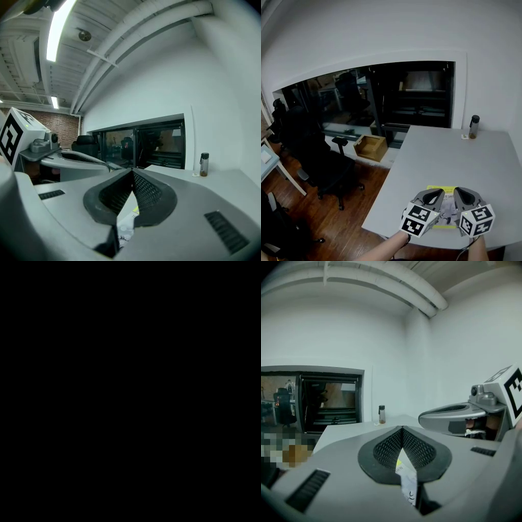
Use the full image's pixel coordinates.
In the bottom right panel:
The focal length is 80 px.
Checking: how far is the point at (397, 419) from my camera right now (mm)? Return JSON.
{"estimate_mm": 938}
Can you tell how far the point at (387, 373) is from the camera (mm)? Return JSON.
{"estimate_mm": 1031}
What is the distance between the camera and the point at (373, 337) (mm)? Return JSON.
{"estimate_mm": 945}
